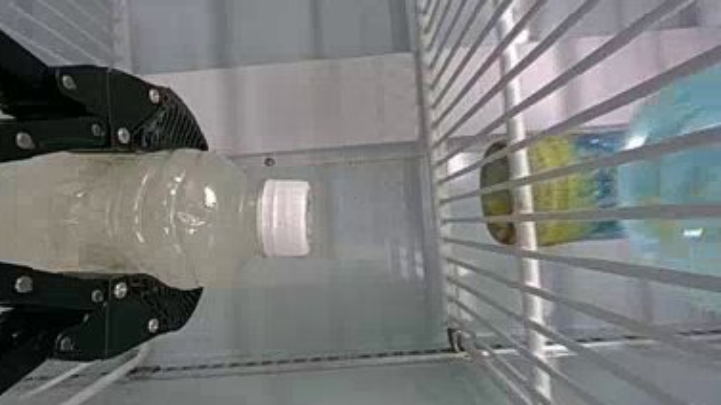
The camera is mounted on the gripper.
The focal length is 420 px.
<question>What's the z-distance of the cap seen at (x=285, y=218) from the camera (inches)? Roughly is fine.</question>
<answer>6</answer>
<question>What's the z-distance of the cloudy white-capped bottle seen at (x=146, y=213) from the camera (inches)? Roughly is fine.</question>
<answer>5</answer>
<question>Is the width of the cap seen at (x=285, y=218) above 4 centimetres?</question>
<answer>No.</answer>
